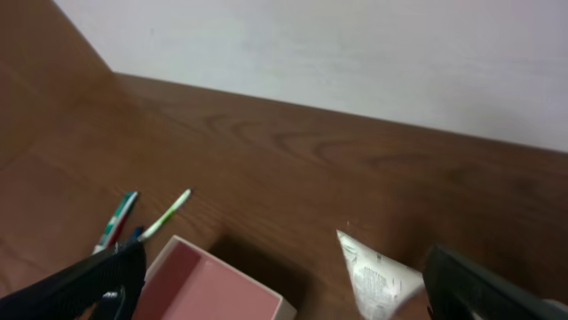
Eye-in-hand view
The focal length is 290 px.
Prompt: How much farther forward along the gripper's axis is the white tube than the fingertips (millimetres)?
Response: 109

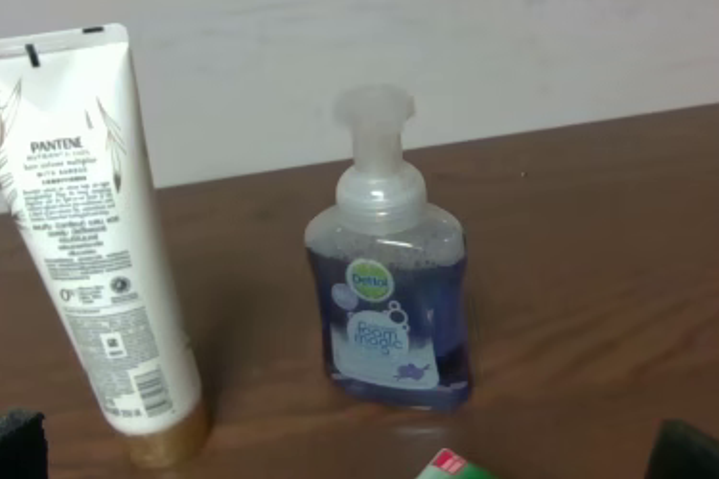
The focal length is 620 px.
Prompt: How much farther forward along the gripper's axis is the white tube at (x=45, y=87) than the fingertips (millimetres)?
Response: 161

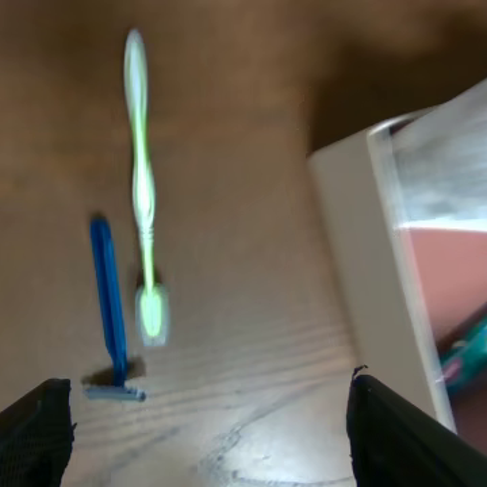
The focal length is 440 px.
Prompt: How much farther forward along the gripper's axis is the green toothbrush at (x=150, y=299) than the fingertips (millimetres)?
Response: 168

